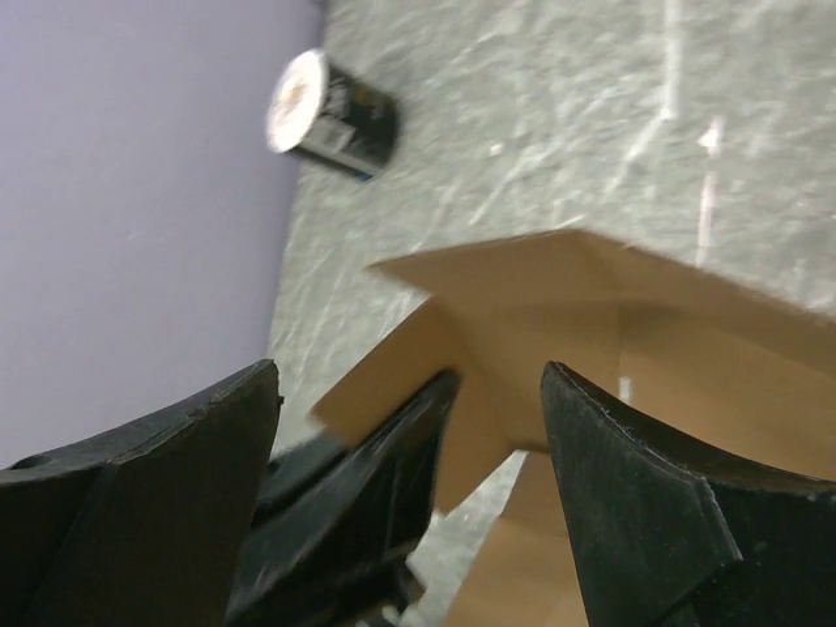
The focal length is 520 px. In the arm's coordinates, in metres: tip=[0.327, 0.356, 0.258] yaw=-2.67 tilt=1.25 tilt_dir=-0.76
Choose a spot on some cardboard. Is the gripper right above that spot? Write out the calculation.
Cardboard: pixel (491, 314)
Spot straight below the gripper: (696, 405)
Error right in the image ≈ -0.007 m
Error up in the image ≈ 0.027 m
Image right, in the arm's axes = (cos(yaw), sin(yaw)) = (cos(-2.67), sin(-2.67)) = (-0.891, -0.454)
Image up, in the arm's axes = (-sin(yaw), cos(yaw)) = (0.454, -0.891)
Move = error right * image right + error up * image up = -0.007 * (-0.891, -0.454) + 0.027 * (0.454, -0.891) = (0.018, -0.021) m
Goal = tip + move = (0.327, 0.356) + (0.018, -0.021) = (0.345, 0.335) m
Length of the move = sqrt(0.018^2 + (-0.021)^2) = 0.028 m
Lined up (within 0.02 m)? 0.028 >= 0.02, so no
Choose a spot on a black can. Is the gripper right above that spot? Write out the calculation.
Black can: pixel (327, 116)
Spot straight below the gripper: (696, 405)
Error right in the image ≈ -0.262 m
Error up in the image ≈ 0.273 m
Image right, in the arm's axes = (cos(yaw), sin(yaw)) = (cos(-2.67), sin(-2.67)) = (-0.891, -0.454)
Image up, in the arm's axes = (-sin(yaw), cos(yaw)) = (0.454, -0.891)
Move = error right * image right + error up * image up = -0.262 * (-0.891, -0.454) + 0.273 * (0.454, -0.891) = (0.357, -0.124) m
Goal = tip + move = (0.327, 0.356) + (0.357, -0.124) = (0.684, 0.232) m
Length of the move = sqrt(0.357^2 + (-0.124)^2) = 0.378 m
Lined up (within 0.02 m)? 0.378 >= 0.02, so no
